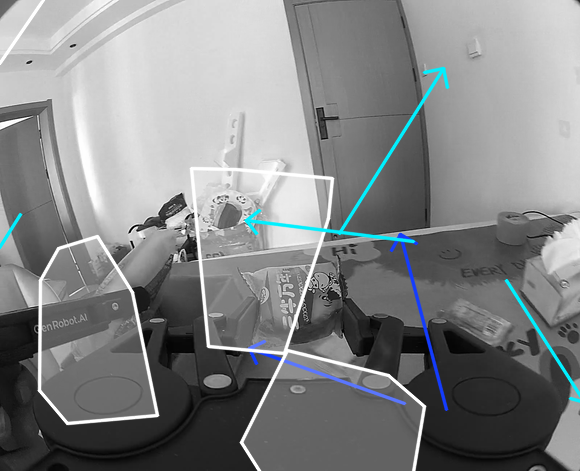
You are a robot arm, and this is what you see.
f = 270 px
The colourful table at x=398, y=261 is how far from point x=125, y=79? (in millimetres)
In the real scene, point x=125, y=79 and the colourful table at x=398, y=261 are separated by 2429 millimeters, point to point.

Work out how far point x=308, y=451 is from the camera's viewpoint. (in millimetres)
The camera is separated from point x=308, y=451 by 37 millimeters.

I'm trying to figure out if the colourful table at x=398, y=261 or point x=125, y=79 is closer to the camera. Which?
Weighing the colourful table at x=398, y=261 against point x=125, y=79 for camera distance, the nearer is the colourful table at x=398, y=261.

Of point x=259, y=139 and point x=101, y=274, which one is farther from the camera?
Between point x=259, y=139 and point x=101, y=274, the one that lies farther from the camera is point x=101, y=274.

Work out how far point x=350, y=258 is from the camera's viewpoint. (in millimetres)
Point x=350, y=258 appears at a camera distance of 521 millimeters.

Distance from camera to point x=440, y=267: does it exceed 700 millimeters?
No.

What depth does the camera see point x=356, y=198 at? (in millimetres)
The z-distance from the camera to point x=356, y=198 is 1938 millimeters.

